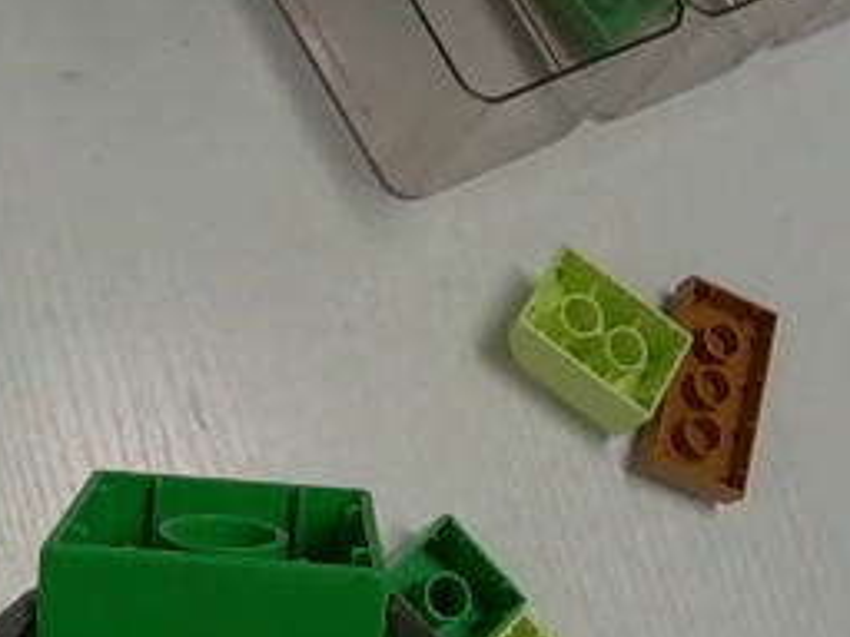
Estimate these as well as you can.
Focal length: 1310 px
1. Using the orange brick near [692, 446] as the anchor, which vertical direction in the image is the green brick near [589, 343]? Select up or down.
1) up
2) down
1
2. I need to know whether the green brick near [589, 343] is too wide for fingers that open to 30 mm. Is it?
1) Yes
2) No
1
